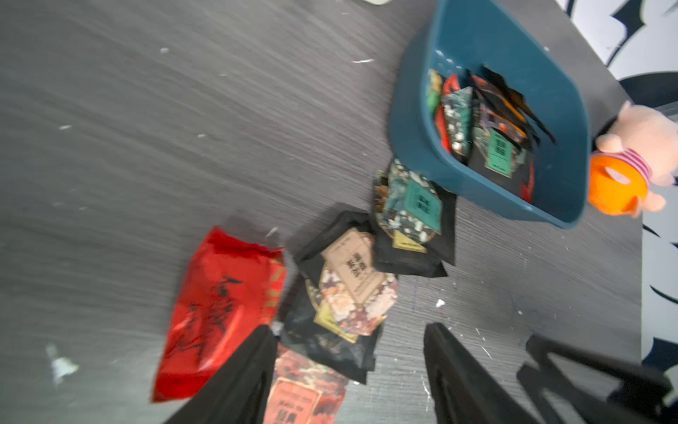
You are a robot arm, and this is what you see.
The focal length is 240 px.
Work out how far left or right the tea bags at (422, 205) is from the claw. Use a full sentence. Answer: The lateral shift required before the jaws line up with the tea bags at (422, 205) is 2.9 inches right.
